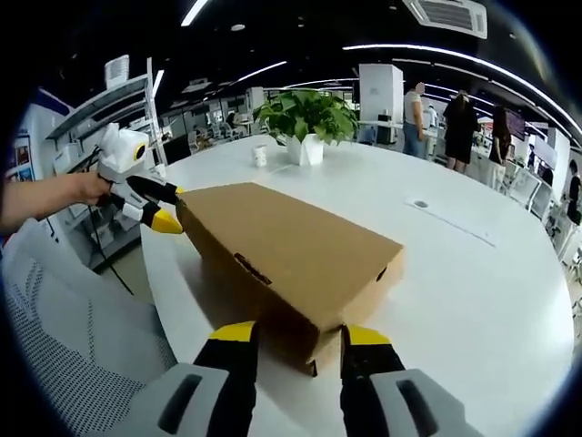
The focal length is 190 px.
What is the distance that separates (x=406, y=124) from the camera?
6.657 ft

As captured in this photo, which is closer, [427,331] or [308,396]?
[308,396]

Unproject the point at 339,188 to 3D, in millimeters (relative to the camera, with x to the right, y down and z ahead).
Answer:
(121, -133, 534)

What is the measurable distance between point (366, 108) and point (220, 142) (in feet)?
13.966

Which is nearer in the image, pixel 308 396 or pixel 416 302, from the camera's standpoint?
pixel 308 396

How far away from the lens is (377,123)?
2948 millimetres

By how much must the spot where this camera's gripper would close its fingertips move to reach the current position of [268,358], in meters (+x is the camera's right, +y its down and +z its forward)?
(-0.045, 0.090, 0.063)

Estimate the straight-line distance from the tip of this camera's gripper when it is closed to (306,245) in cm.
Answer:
5.2

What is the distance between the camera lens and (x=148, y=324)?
0.210m

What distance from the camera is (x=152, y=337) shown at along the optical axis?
0.198m

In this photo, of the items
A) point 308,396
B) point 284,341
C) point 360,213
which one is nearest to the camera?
point 284,341

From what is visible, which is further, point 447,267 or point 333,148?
point 333,148

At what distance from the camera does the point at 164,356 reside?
0.612 ft

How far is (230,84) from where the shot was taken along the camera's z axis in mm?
4815

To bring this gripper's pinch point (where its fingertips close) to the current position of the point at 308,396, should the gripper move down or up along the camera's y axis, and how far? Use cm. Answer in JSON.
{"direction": "down", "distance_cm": 11.6}

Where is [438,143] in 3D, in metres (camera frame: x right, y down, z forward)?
(2.190, -1.413, 2.143)

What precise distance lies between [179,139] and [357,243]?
9.305ft

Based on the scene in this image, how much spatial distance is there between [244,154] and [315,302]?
3.596 ft

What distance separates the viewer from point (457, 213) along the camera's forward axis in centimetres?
39.9

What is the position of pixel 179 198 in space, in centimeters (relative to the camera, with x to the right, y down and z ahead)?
(-16.8, -5.0, 23.3)

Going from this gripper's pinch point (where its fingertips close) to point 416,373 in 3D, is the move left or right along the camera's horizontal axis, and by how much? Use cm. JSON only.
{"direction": "right", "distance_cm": 3.4}

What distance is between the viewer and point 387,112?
414.2 centimetres

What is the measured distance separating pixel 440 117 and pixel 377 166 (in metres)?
6.333

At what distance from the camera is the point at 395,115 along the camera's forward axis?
13.656 ft

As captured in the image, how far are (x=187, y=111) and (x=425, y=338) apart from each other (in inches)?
300.34

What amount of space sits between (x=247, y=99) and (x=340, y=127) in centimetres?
700.1

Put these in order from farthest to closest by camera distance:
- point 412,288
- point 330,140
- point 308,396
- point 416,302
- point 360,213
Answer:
point 330,140
point 360,213
point 412,288
point 416,302
point 308,396
